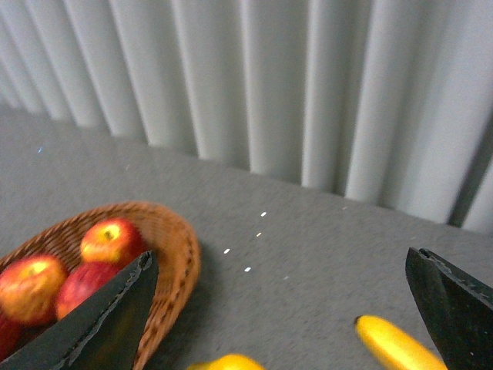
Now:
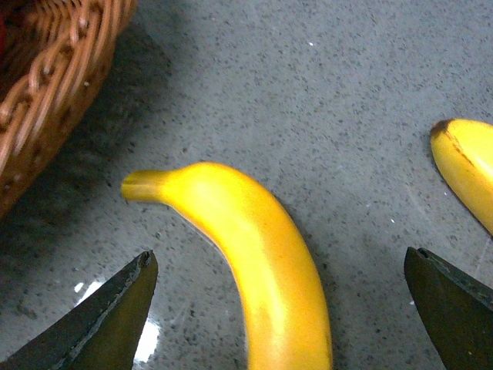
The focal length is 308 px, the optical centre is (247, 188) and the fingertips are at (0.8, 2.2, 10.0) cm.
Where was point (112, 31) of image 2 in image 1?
[188, 293]
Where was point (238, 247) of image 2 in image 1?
out of view
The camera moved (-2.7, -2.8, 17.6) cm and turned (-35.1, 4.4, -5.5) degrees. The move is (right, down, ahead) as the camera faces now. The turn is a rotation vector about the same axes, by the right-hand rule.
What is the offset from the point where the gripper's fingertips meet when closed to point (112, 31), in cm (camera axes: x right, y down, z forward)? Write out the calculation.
Match in image 1: (188, 293)
Lens distortion: small
With the camera's turn undone = (188, 293) rotated by (35.1, -4.4, 5.5) degrees = (162, 91)
Parallax in y = 91 - 31 = 60 px
Pixels from centre = 91 - 188 = -97 px
Depth = (focal length × move down - pixels from centre × move ahead) / parallax = (308 × (-2.8) - (-97) × 17.6) / 60 = (-862.4 - (-1707.2)) / 60 = 844.8 / 60 = 14.1 cm
Right of the camera ≈ -6.3 cm
Down from the camera ≈ -7.3 cm
Offset = (right, down, depth) - fingertips = (-6.3, -7.3, 14.1) - (0.8, 2.2, 10.0) = (-7.1, -9.5, 4.1) cm
Between the fingers? no
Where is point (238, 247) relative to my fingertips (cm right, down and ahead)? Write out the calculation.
Match in image 1: out of view, so can't triangulate
Depth by eye ≈ 13.0 cm
Right of the camera = (x - centre x) × depth / focal length = (238 - 247) × 13.0 / 308 = -0.4 cm
Down from the camera = (y - centre y) × depth / focal length = (247 - 188) × 13.0 / 308 = 2.5 cm
Offset = (right, down, depth) - fingertips = (-0.4, 2.5, 13.0) - (0.8, 2.2, 10.0) = (-1.2, 0.3, 3.0) cm
Between the fingers? no
